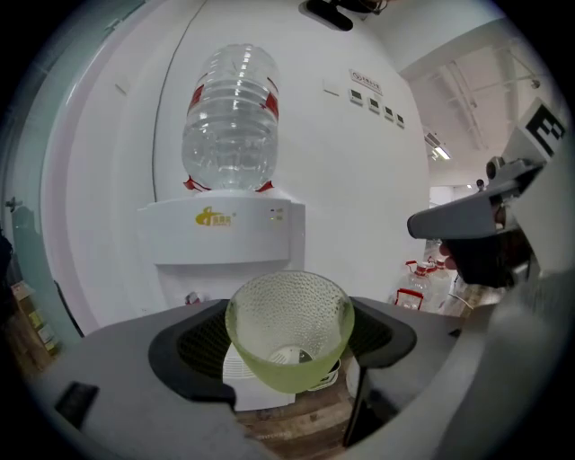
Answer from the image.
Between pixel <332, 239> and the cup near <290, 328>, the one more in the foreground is the cup near <290, 328>.
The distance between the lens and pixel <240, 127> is 0.220 meters.
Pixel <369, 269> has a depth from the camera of 0.675 meters.
